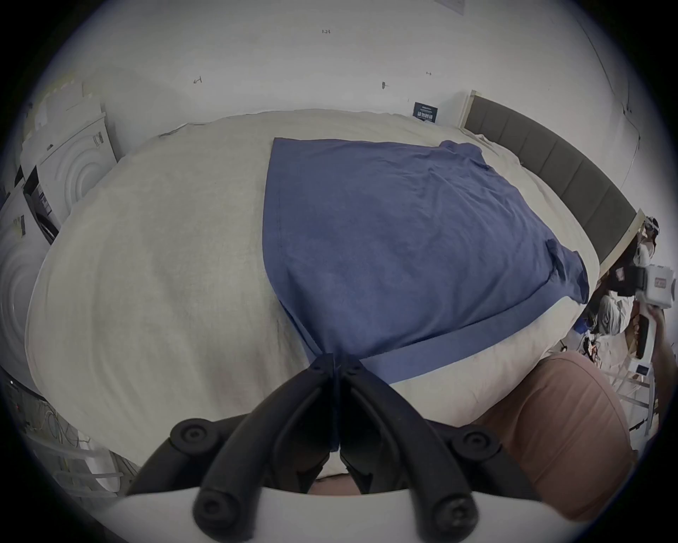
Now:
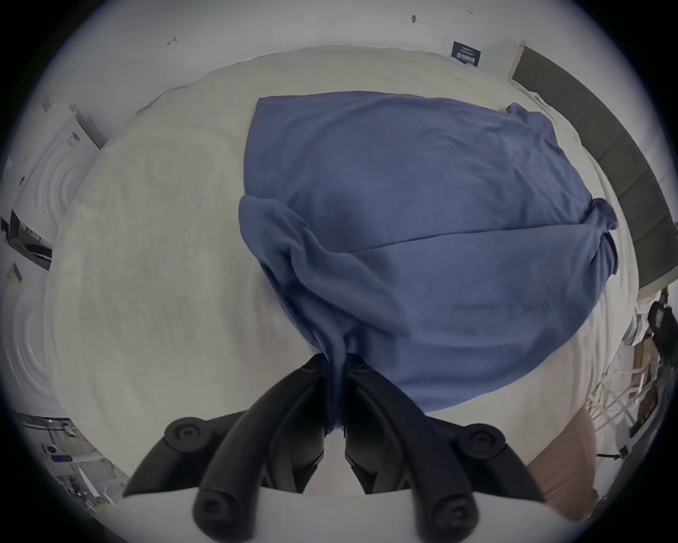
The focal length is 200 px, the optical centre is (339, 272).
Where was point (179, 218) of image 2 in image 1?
[225, 186]
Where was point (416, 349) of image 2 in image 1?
[361, 227]
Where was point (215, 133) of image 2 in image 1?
[245, 154]
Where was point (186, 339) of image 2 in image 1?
[224, 232]
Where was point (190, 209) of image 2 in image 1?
[234, 183]
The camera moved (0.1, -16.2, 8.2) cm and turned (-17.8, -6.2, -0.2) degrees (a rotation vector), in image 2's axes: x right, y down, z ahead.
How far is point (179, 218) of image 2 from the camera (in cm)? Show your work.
In image 1: (225, 186)
Lens distortion: too large to triangulate
Depth by eye ≈ 14.8 cm
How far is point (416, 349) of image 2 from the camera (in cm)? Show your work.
In image 1: (361, 227)
Lens distortion: too large to triangulate
Depth by eye ≈ 11.1 cm
